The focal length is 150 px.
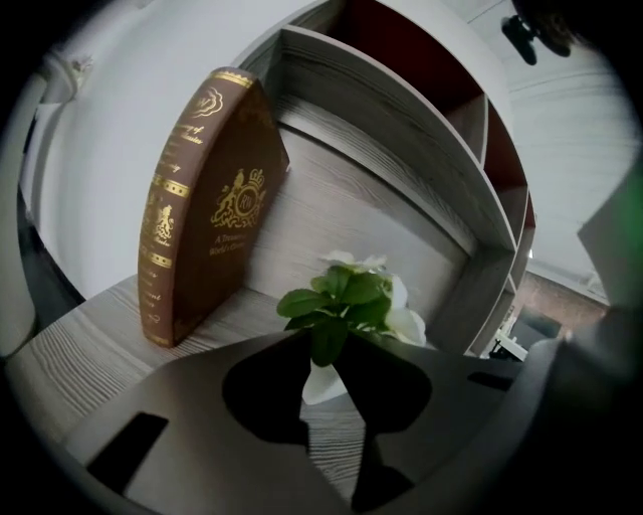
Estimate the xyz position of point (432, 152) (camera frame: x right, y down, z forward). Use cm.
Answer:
(16.2, -15.5, 16.9)

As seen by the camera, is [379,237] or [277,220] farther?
[379,237]

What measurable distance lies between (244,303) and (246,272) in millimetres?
55

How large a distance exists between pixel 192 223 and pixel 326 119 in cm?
24.0

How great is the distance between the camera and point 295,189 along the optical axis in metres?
0.22

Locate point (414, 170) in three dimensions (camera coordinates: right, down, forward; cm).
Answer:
(17.0, -16.2, 23.5)

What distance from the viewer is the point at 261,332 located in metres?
0.17

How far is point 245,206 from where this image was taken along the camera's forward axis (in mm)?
142

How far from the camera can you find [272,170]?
0.529ft

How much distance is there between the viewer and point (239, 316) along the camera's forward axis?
17.9 centimetres

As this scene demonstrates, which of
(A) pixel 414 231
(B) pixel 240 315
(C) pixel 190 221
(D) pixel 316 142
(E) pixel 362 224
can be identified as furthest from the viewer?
(A) pixel 414 231

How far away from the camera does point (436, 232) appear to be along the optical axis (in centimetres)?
30.3

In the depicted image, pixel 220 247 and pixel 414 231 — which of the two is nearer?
pixel 220 247

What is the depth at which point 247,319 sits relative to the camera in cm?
18.2

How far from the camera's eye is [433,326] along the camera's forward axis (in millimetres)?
392

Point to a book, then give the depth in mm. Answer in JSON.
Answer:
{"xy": [207, 202], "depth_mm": 87}

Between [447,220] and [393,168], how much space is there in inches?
7.30
